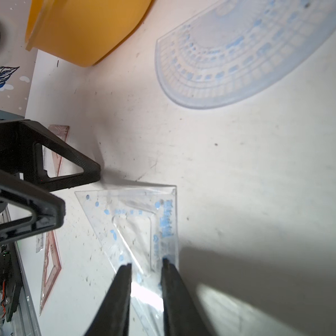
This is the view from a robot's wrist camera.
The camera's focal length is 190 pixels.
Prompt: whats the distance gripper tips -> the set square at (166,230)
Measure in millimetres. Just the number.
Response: 23

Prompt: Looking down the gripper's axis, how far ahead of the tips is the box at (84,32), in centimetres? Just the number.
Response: 12.4

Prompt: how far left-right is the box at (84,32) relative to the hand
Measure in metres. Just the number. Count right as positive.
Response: -0.051

